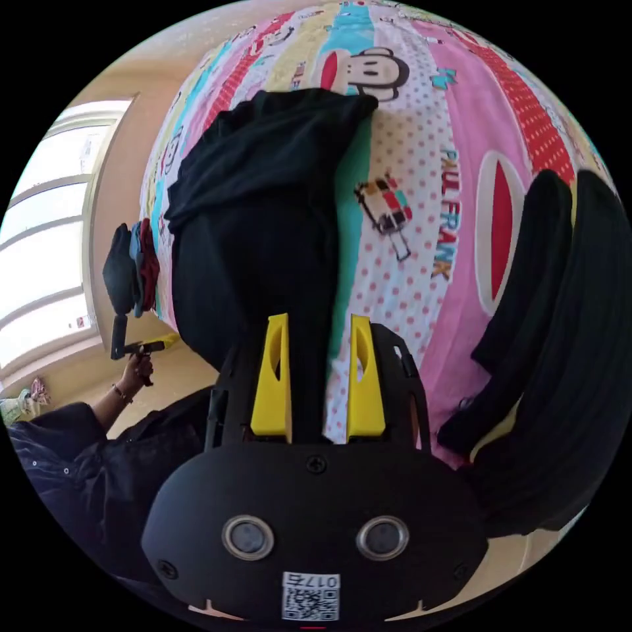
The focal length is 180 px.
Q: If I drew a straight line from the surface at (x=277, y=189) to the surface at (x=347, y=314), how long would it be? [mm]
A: Roughly 200 millimetres.
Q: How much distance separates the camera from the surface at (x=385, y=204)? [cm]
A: Roughly 19.1 centimetres.
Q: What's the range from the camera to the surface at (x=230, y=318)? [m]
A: Roughly 0.296 metres.
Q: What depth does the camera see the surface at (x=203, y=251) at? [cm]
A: Roughly 29.4 centimetres.
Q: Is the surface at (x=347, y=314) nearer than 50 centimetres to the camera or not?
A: Yes.
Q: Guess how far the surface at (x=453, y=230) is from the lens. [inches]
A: Roughly 6.4 inches.
